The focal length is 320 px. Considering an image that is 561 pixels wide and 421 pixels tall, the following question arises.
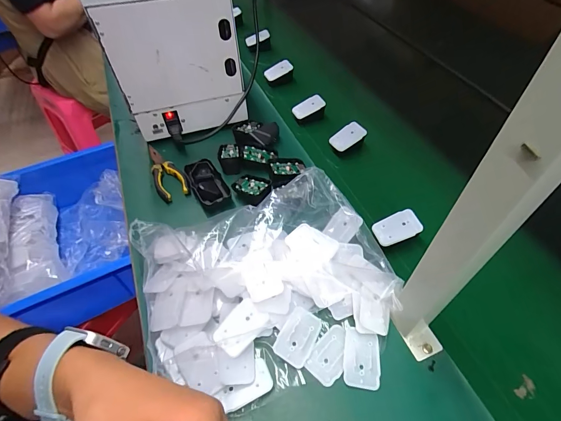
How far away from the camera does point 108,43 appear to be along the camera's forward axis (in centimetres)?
51.3

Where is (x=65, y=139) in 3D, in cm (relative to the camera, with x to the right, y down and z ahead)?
(-92.2, -30.6, 143.2)

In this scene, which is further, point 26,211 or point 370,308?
point 26,211

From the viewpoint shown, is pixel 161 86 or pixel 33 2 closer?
pixel 161 86

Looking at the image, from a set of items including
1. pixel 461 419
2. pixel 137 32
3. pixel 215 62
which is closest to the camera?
pixel 461 419

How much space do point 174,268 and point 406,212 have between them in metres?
0.353

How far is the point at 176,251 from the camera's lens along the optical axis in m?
0.467

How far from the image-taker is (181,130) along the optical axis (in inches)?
25.81

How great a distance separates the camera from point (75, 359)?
24.9cm

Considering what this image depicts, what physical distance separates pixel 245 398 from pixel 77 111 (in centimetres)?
133.8

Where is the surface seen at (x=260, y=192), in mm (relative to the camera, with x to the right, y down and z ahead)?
(-31, -29, 532)

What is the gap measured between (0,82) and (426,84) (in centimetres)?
235.8

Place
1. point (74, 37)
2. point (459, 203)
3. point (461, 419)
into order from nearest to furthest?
point (459, 203) < point (461, 419) < point (74, 37)

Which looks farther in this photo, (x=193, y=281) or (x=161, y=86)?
(x=161, y=86)

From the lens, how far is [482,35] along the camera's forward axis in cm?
144.3

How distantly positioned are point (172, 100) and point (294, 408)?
1.759ft

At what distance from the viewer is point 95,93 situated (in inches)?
46.99

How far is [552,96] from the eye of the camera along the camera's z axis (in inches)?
6.70

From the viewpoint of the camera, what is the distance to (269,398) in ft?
1.213

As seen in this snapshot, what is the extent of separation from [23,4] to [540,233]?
1460 millimetres

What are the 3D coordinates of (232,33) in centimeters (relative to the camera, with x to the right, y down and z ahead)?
(-7.9, -29.5, 54.6)

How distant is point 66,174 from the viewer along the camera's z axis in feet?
2.765

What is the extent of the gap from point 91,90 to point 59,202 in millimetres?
522
